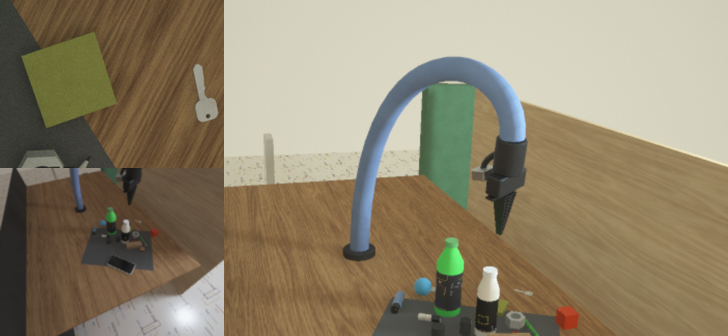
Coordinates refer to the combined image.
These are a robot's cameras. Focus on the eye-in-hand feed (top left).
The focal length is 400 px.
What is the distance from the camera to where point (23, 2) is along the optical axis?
31.0cm

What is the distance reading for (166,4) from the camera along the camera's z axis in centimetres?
33.5

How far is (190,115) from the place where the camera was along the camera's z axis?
1.146 ft

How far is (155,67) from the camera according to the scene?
0.34 metres

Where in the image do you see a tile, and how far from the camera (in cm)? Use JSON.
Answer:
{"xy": [69, 79], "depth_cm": 31.4}

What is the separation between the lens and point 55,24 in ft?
1.04

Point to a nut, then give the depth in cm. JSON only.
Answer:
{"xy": [32, 163], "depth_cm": 30.3}

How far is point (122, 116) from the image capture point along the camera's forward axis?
1.104 ft

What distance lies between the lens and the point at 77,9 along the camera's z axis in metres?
0.32

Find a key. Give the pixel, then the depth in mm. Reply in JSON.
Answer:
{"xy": [203, 101], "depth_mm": 347}

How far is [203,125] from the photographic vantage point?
0.35 metres
